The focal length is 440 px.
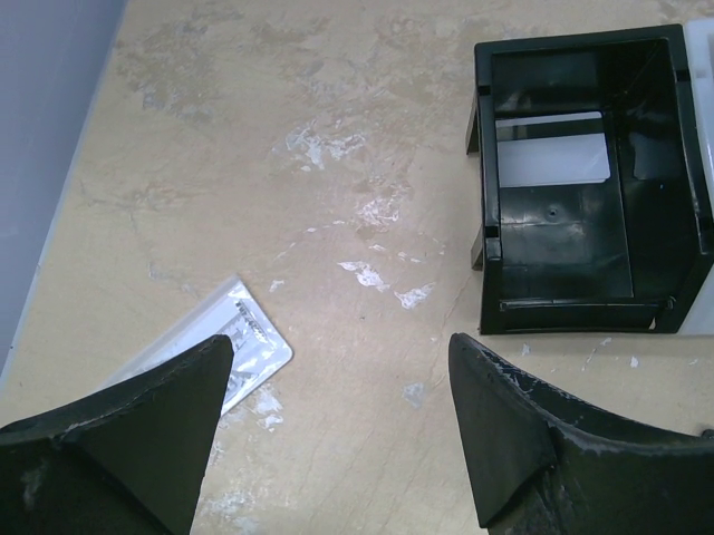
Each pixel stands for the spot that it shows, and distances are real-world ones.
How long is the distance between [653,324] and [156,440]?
11.19 inches

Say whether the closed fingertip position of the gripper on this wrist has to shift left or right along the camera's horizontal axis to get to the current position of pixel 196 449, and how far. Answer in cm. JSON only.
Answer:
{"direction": "left", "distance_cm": 3.6}

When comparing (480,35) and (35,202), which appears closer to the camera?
(480,35)

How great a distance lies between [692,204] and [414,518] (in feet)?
0.851

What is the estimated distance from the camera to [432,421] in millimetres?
306

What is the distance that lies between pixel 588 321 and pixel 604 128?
0.151 m

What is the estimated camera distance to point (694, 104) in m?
0.243

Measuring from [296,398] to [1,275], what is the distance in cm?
28.7

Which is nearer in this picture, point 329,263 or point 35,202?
point 329,263

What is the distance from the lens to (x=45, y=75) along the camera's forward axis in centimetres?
38.4

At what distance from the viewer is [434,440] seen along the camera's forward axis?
0.995 feet

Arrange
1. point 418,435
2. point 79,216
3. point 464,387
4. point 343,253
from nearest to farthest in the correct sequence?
point 464,387 < point 418,435 < point 343,253 < point 79,216

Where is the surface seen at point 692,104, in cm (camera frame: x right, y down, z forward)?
(18.6, -9.4, 24.2)

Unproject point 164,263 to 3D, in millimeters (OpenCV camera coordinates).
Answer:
(-166, -6, 361)

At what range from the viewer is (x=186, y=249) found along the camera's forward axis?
36.1 cm

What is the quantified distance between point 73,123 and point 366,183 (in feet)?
0.977

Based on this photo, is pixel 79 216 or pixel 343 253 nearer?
pixel 343 253

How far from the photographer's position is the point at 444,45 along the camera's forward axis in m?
0.360

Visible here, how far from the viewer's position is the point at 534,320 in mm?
276

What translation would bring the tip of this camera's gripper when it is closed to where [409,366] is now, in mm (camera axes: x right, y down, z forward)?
(43, 44, 167)

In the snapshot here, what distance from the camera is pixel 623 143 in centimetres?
30.5

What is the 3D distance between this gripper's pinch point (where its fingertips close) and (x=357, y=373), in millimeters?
179

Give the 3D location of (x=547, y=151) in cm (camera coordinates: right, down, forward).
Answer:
(13.9, -9.1, 32.6)

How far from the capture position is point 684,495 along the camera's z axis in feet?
0.154

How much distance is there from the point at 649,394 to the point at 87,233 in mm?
460

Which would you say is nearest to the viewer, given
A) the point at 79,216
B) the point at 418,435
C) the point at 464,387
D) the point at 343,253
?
the point at 464,387

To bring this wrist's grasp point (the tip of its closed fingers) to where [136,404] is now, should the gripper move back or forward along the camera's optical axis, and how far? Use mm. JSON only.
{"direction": "back", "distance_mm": 64}
